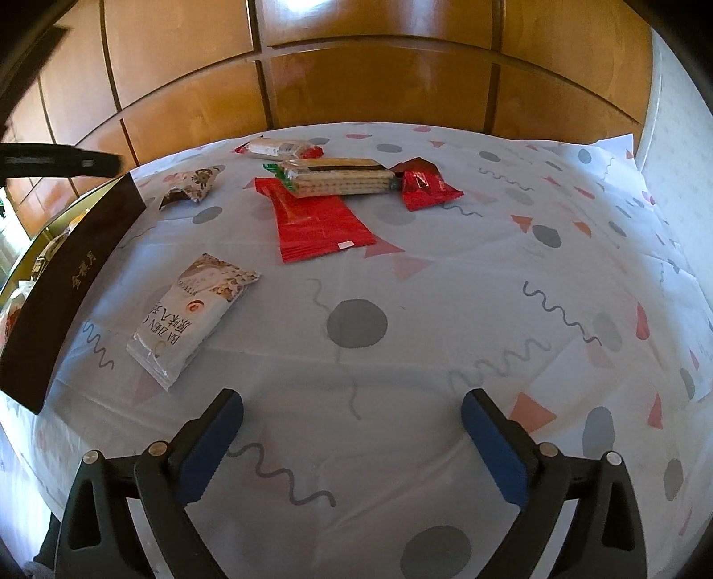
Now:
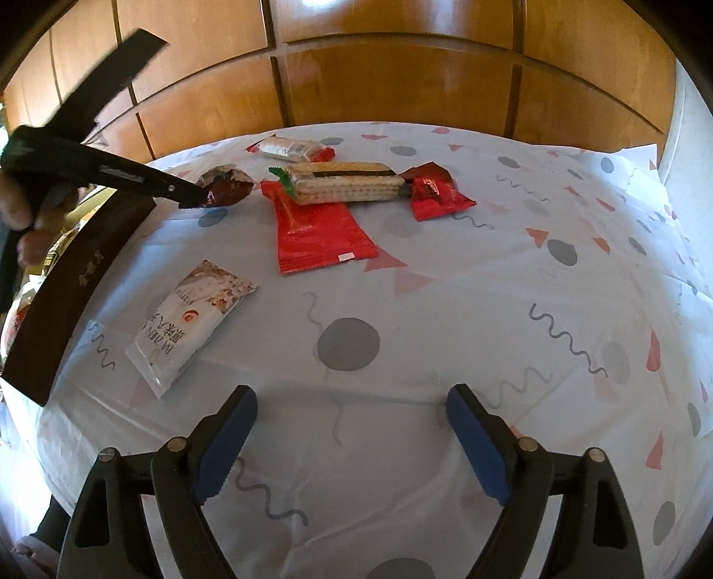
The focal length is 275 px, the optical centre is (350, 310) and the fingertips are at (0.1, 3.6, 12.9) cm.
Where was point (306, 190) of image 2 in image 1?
[304, 183]
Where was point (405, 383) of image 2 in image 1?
[415, 357]
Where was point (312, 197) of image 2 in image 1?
[309, 190]
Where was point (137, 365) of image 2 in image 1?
[140, 360]
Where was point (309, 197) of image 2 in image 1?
[307, 190]
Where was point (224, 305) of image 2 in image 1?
[230, 293]
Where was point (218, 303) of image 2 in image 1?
[223, 292]
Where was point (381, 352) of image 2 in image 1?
[389, 329]
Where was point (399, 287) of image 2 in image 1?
[399, 270]
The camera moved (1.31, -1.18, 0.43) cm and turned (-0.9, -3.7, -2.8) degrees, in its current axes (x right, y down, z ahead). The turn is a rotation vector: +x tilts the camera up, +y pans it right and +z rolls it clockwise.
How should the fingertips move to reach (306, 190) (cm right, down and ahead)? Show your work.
Same point in image 1: (304, 183)
Lens distortion: small
Corrected for the turn = (304, 183) rotated by (0.9, 3.7, 2.8) degrees = (328, 177)
Shift in x = 328 − 306 = 22 px
Pixels from centre = 328 − 350 = -22 px
Depth = (focal length × move right − pixels from centre × move ahead) ÷ shift = (275 × 1.31 − (-22) × 0.43) ÷ 22 = (360.25 − (-9.46)) ÷ 22 = 369.71 ÷ 22 = 16.8 cm
Right of the camera ≈ -2.9 cm
Down from the camera ≈ -8.0 cm
From the fingertips = (right, down, depth) − fingertips = (-2.9, -8.0, 16.8) − (0.1, 3.6, 12.9) = (-3.0, -11.6, 3.9) cm
Between the fingers? no
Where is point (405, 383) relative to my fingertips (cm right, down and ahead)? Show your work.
Same point in image 1: (415, 357)
Lens distortion: small
Corrected for the turn = (415, 357) rotated by (0.9, 3.7, 2.8) degrees = (432, 357)
Shift in x = 432 − 405 = 27 px
Pixels from centre = 432 − 350 = 82 px
Depth = (focal length × move right − pixels from centre × move ahead) ÷ shift = (275 × 1.31 − 82 × 0.43) ÷ 27 = (360.25 − 35.26) ÷ 27 = 324.99 ÷ 27 = 12.0 cm
Right of the camera ≈ 2.5 cm
Down from the camera ≈ 3.3 cm
From the fingertips = (right, down, depth) − fingertips = (2.5, 3.3, 12.0) − (0.1, 3.6, 12.9) = (2.4, -0.3, -0.9) cm
Between the fingers? maybe
